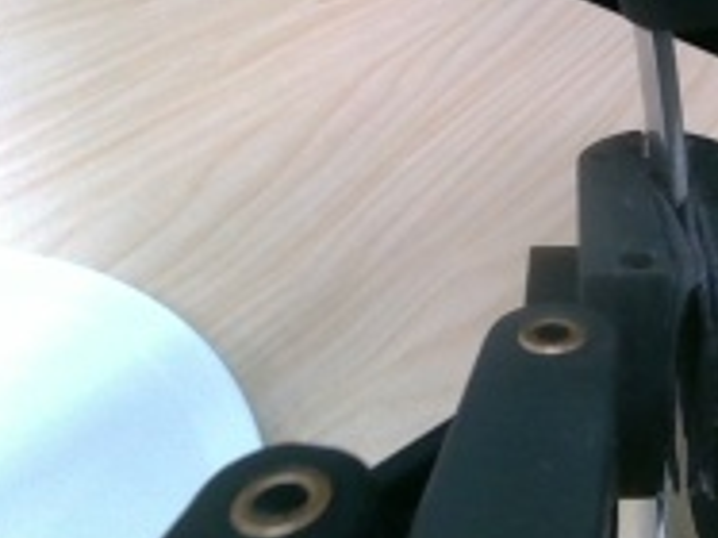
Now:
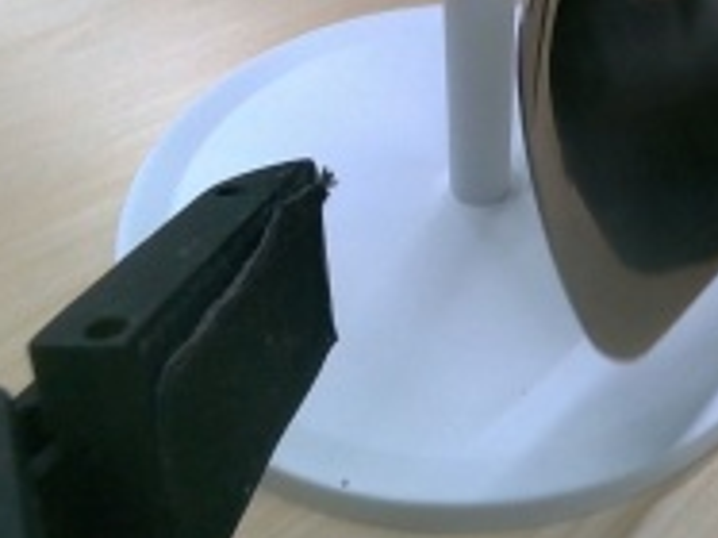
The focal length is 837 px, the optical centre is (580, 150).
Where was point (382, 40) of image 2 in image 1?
out of view
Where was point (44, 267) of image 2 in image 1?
out of view
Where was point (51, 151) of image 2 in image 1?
out of view
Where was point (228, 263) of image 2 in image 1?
on the gripper
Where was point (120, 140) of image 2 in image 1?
out of view
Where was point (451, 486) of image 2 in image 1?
out of view
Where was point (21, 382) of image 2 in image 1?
out of view
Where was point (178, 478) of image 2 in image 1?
on the gripper
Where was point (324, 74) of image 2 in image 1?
out of view
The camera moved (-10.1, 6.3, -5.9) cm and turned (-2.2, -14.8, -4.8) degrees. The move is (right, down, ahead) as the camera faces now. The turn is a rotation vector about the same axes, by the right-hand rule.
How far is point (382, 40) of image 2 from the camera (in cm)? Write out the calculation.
Match in image 1: out of view, so can't triangulate
Depth by eye ≈ 31.8 cm
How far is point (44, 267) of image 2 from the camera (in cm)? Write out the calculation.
Match in image 1: out of view, so can't triangulate
Depth by eye ≈ 24.0 cm
